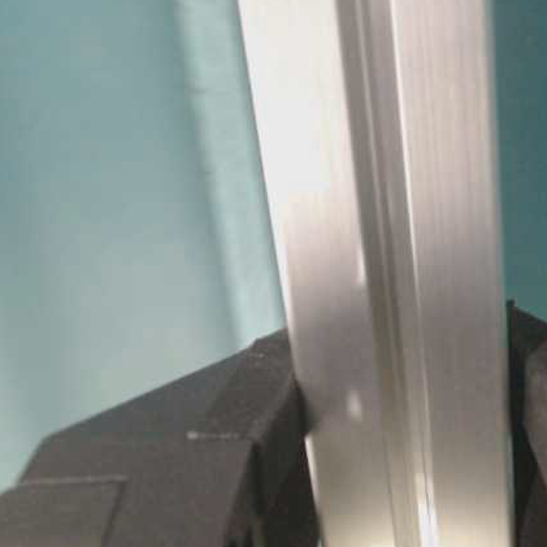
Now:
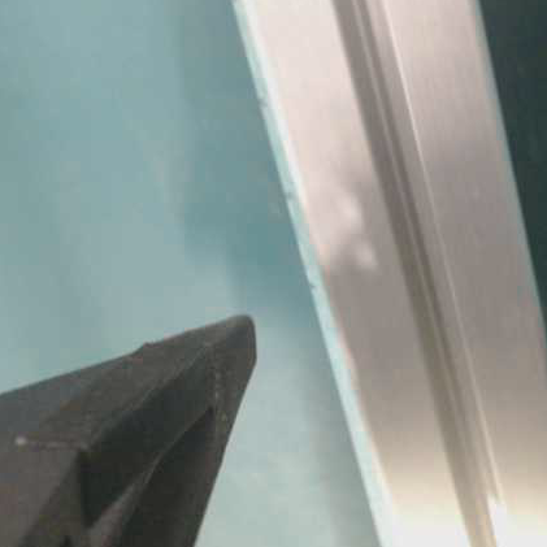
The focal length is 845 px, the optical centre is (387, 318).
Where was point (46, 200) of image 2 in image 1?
[10, 69]
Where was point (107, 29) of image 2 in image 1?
out of view
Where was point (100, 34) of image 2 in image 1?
out of view
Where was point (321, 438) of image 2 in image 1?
[213, 286]
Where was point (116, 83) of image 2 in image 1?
out of view
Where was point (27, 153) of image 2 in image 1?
out of view
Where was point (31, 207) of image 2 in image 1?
out of view
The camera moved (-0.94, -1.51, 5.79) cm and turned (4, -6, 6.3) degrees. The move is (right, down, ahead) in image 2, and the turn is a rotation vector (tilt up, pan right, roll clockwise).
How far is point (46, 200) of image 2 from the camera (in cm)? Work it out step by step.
Match in image 1: (10, 69)
Lens distortion: small
Without the rotation = (10, 69) rotated by (-4, 6, -6.3) degrees = (96, 176)
Parallax in x = 96 − 46 = 50 px
Pixels from centre = 96 − 387 = -291 px
Depth = (focal length × move right − pixels from centre × move ahead) ÷ parallax = (845 × (-0.94) − (-291) × 5.79) ÷ 50 = (-794.3 − (-1684.89)) ÷ 50 = 890.59 ÷ 50 = 17.8 cm
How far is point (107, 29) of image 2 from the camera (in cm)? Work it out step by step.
Match in image 1: out of view, so can't triangulate
Estimated depth ≈ 16.3 cm
